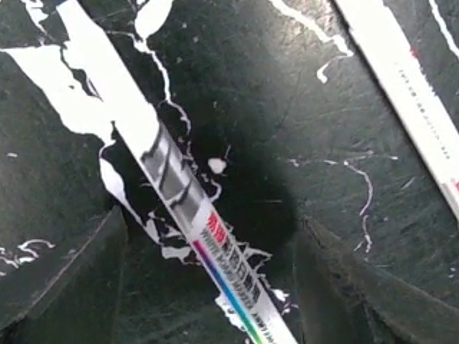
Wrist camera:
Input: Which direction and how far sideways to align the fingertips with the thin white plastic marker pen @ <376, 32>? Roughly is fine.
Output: 4 centimeters to the right, more or less.
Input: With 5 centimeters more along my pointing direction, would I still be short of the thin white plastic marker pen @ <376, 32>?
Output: no
